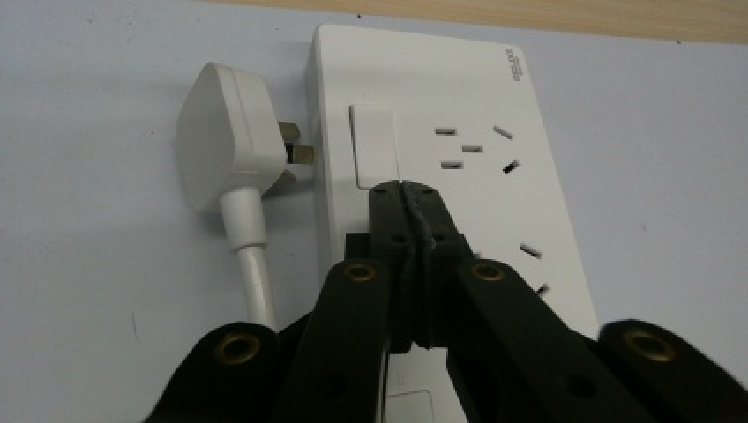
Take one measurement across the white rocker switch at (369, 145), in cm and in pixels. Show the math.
True size ≈ 1.4 cm
Endpoints: (353, 147), (393, 143)
Size in the image = sqrt((393 - 353)^2 + (147 - 143)^2) = 40 px
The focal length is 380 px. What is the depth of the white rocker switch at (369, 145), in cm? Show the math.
Distance from the camera = focal length * true size / size in the image = 380 * 1.4 / 40 = 13.3 cm
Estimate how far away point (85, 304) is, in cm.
11.0
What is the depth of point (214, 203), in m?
0.112
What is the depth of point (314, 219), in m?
0.136
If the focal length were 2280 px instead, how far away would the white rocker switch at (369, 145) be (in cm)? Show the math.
Distance from the camera = focal length * true size / size in the image = 2280 * 1.4 / 40 = 79.8 cm
